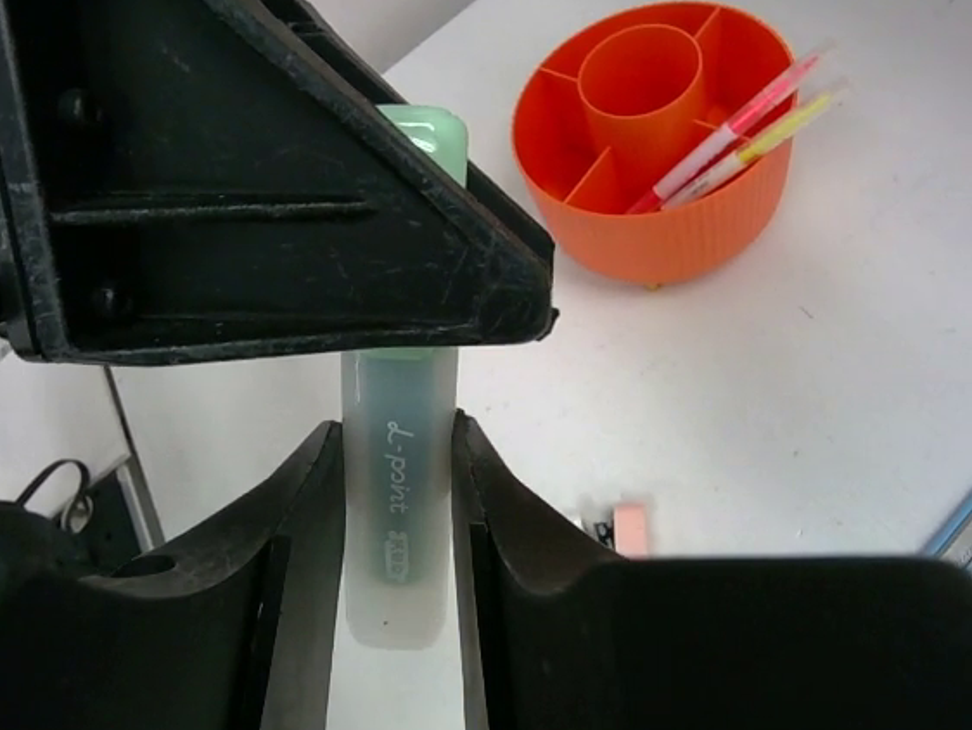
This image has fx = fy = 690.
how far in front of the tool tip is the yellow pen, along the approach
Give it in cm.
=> 20
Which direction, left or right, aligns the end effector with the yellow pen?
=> right
